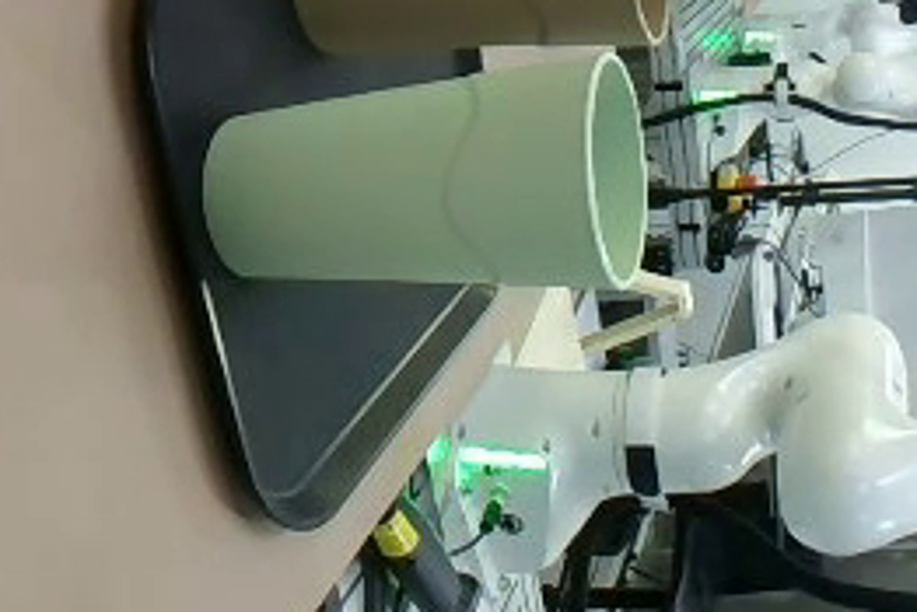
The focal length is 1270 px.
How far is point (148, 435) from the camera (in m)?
0.435
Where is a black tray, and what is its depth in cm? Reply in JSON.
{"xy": [320, 365], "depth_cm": 59.8}
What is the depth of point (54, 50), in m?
0.388
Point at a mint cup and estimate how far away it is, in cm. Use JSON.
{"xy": [505, 173], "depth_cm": 41.6}
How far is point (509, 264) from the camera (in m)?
0.432
